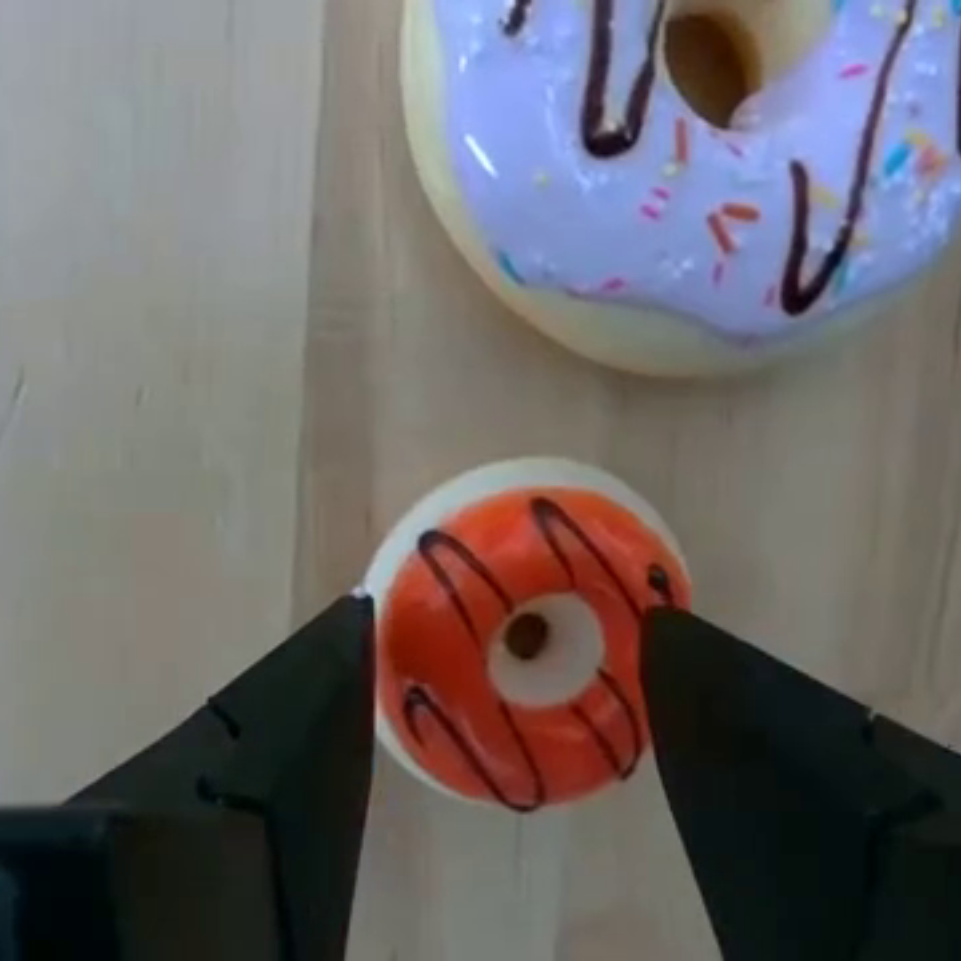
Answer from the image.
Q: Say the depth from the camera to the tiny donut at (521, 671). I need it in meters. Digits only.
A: 0.115
